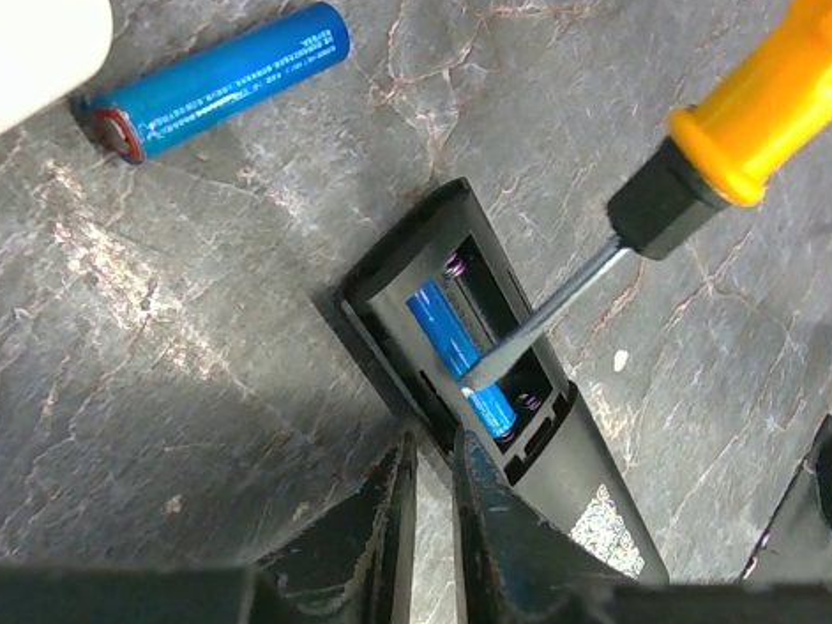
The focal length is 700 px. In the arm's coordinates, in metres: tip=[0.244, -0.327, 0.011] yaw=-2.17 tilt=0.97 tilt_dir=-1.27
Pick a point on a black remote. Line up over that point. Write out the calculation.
Black remote: at (571, 483)
Going straight down, the gripper lands at: (427, 450)
Offset right in the image ~ 0.042 m
Offset up in the image ~ -0.015 m
Image right, in the arm's axes = (cos(yaw), sin(yaw)) = (cos(-2.17), sin(-2.17)) = (-0.564, -0.826)
Image up, in the arm's axes = (-sin(yaw), cos(yaw)) = (0.826, -0.564)
Move = offset right * image right + offset up * image up = 0.042 * (-0.564, -0.826) + (-0.015) * (0.826, -0.564) = (-0.036, -0.026) m
Target = tip + move = (0.244, -0.327) + (-0.036, -0.026) = (0.208, -0.353) m
Distance to move = sqrt((-0.036)**2 + (-0.026)**2) = 0.044 m
Lined up to begin with (within 0.02 m)? 0.044 >= 0.02, so no
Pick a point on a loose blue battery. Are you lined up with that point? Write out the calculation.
Loose blue battery: at (216, 75)
Going straight down, the gripper lands at: (427, 450)
Offset right in the image ~ -0.047 m
Offset up in the image ~ 0.070 m
Image right, in the arm's axes = (cos(yaw), sin(yaw)) = (cos(-2.17), sin(-2.17)) = (-0.564, -0.826)
Image up, in the arm's axes = (-sin(yaw), cos(yaw)) = (0.826, -0.564)
Move = offset right * image right + offset up * image up = -0.047 * (-0.564, -0.826) + 0.070 * (0.826, -0.564) = (0.084, -0.001) m
Target = tip + move = (0.244, -0.327) + (0.084, -0.001) = (0.328, -0.328) m
Distance to move = sqrt(0.084**2 + (-0.001)**2) = 0.084 m
Lined up (within 0.02 m)? 0.084 >= 0.02, so no
